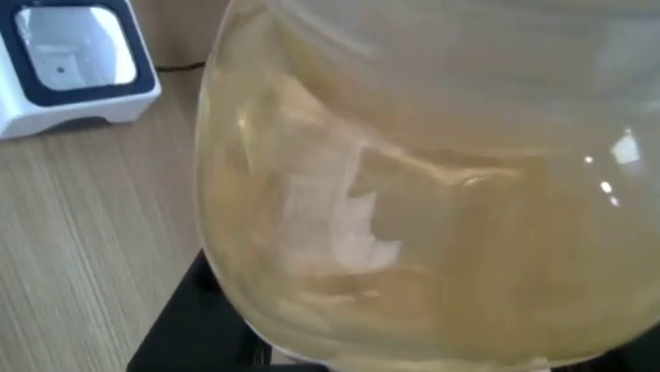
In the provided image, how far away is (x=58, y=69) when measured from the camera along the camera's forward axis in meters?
0.32

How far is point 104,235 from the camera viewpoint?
0.37 m

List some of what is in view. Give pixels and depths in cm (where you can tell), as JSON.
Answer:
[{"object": "bottle", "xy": [449, 183]}, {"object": "scanner", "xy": [50, 58], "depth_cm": 31.8}]

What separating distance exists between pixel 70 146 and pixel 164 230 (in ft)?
0.35

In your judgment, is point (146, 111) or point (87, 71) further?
point (146, 111)

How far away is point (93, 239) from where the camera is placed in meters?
0.37

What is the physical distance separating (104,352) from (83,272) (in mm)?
66

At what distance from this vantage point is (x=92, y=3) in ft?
1.12

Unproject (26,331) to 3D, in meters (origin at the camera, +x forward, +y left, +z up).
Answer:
(0.323, 0.216, -0.104)

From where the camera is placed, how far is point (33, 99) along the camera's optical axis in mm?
307

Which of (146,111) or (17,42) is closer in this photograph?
(17,42)

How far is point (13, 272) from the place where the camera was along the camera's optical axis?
1.066 feet

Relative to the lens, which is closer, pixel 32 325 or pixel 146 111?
pixel 32 325

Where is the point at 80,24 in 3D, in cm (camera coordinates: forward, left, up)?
(33.5, 18.7, 12.2)

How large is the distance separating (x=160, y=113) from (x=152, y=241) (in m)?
0.13

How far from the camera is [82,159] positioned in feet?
1.23

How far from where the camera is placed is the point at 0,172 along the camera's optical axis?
1.093ft

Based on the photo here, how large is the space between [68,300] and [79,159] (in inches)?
4.49
